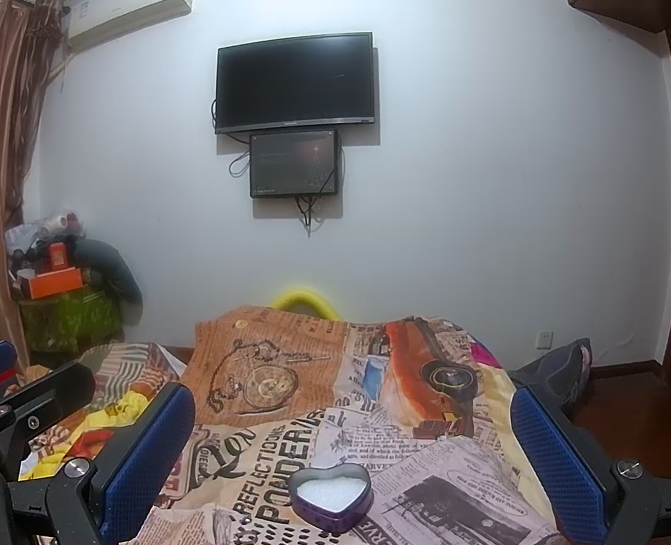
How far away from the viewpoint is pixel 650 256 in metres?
1.508

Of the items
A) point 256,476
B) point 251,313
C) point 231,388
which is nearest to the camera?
point 256,476

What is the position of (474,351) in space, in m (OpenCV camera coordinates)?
(0.364, 0.207, 0.926)

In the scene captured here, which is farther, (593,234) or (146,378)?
(593,234)

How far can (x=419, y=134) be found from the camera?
1.549m

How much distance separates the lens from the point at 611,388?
1559 mm

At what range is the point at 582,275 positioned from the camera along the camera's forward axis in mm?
1584

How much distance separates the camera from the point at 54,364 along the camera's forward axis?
143.2cm

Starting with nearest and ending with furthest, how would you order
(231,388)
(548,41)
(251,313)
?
(231,388)
(251,313)
(548,41)

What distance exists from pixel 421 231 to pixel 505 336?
0.673m

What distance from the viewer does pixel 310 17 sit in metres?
1.488

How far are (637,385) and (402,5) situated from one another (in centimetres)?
233.8

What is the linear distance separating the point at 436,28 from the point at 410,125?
52.4cm

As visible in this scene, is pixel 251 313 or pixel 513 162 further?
pixel 513 162

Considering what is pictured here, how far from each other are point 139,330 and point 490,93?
2155 millimetres

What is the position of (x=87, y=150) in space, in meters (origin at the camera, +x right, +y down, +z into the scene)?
(-1.409, -0.700, 1.715)

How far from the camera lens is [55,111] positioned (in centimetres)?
169.6

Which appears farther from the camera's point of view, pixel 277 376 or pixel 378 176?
pixel 378 176

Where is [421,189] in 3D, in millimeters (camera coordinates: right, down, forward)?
(375, -365, 1595)

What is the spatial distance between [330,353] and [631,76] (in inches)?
81.44

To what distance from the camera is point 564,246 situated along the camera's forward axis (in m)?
1.569

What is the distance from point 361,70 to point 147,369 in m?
1.443

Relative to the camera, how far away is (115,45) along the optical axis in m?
1.591
